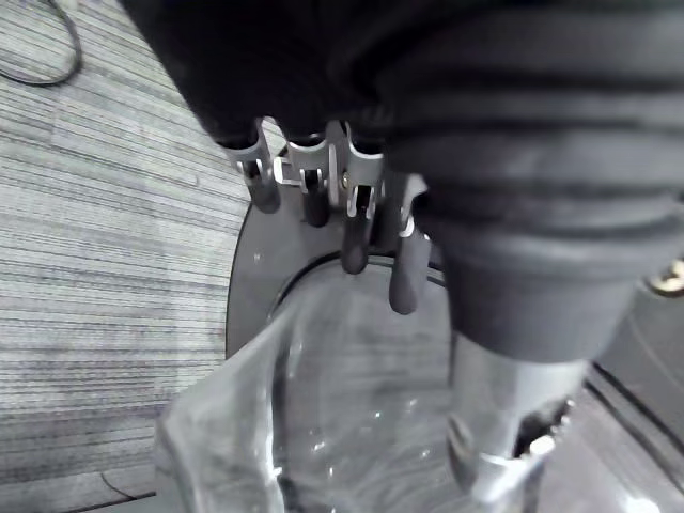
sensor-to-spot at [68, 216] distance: 23 inches
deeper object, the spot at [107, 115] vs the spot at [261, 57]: The spot at [107, 115]
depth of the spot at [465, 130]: 2 inches
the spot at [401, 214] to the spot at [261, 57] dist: 3 inches
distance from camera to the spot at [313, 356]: 7 inches
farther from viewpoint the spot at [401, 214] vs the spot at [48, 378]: The spot at [48, 378]
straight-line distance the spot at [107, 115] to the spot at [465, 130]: 32 inches
